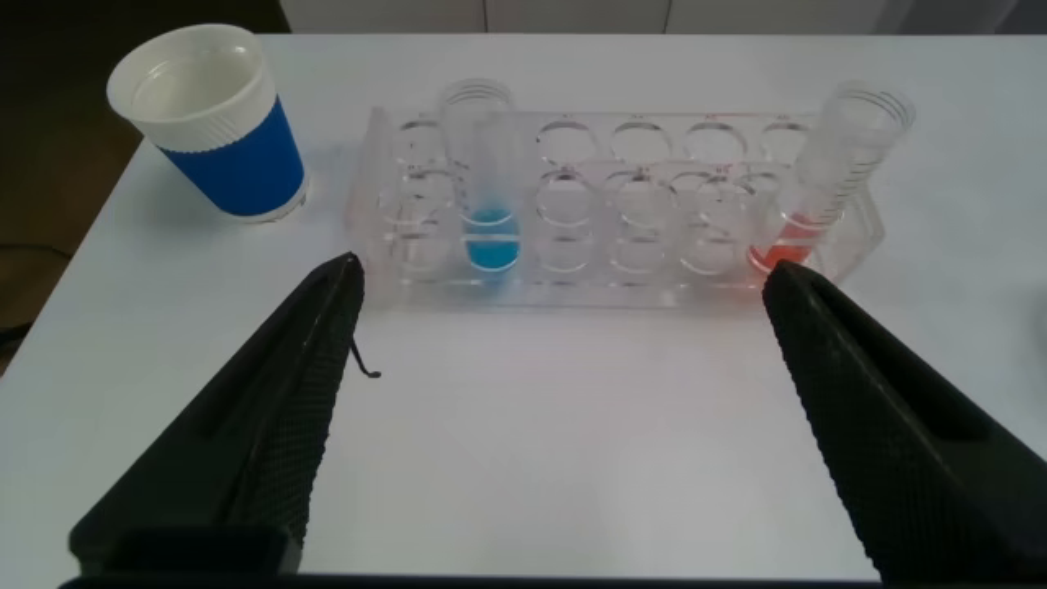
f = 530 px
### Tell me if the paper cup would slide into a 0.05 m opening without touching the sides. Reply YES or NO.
NO

